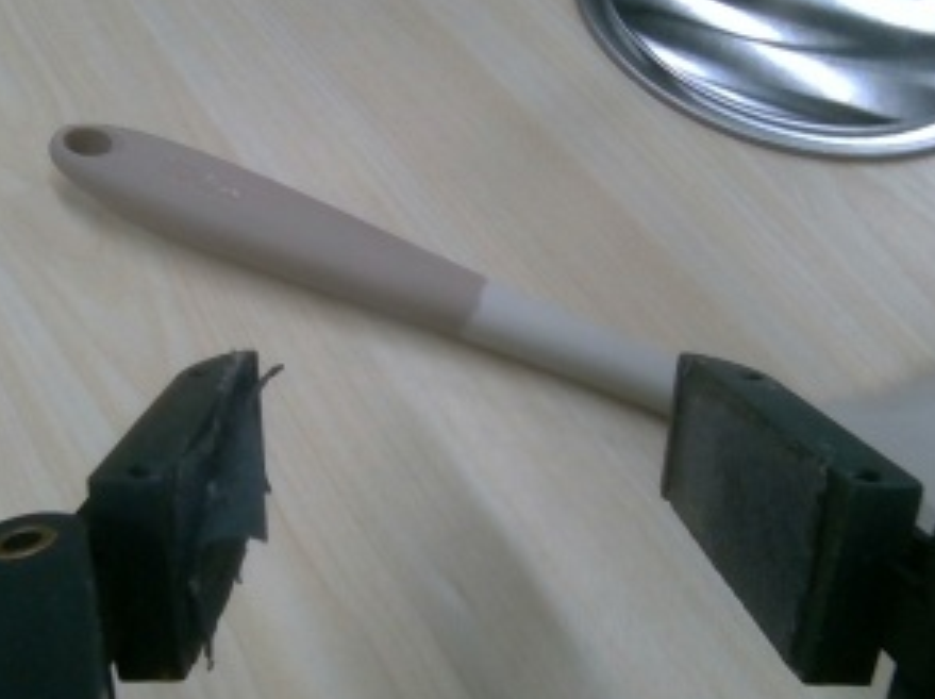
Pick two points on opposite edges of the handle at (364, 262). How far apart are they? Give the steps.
True size ≈ 1.7 cm
Endpoints: (351, 298), (376, 232)
Apparent size = √((376 - 351)² + (298 - 232)²) = 71 px
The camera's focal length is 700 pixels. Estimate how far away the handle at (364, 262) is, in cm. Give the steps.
Depth = focal length × true size / apparent size = 700 × 1.7 / 71 = 16.8 cm
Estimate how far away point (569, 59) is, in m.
0.22
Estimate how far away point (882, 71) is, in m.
0.21
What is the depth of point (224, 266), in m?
0.18
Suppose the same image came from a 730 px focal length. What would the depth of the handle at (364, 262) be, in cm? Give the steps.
Depth = focal length × true size / apparent size = 730 × 1.7 / 71 = 17.5 cm
